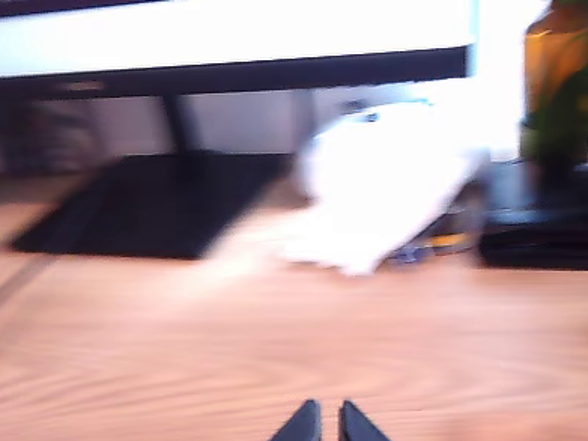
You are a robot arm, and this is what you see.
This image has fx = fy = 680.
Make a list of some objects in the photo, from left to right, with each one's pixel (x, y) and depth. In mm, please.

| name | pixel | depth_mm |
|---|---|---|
| black plastic stand | [173, 205] | 558 |
| white plastic bag | [375, 178] | 462 |

